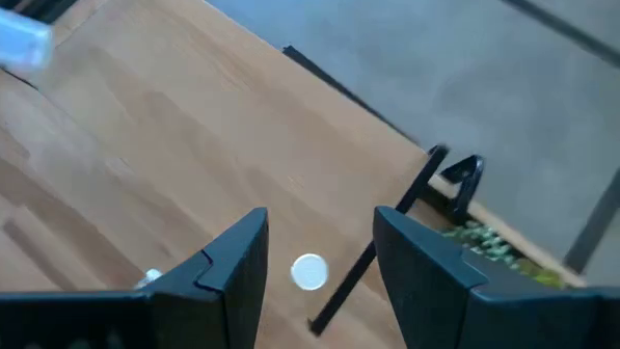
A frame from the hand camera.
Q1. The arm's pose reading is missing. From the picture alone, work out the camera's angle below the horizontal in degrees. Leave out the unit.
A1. 77

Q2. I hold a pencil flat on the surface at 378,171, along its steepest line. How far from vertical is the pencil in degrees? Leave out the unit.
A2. 90

